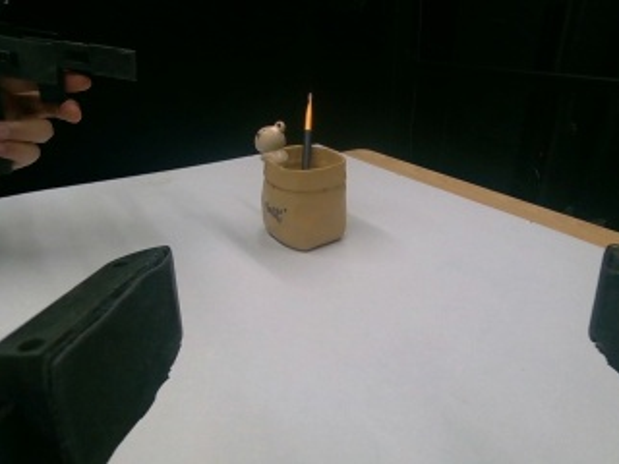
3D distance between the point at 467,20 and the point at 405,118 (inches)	17
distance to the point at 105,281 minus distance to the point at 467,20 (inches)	-56
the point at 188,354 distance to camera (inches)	10
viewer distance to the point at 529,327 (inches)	11
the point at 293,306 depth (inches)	12
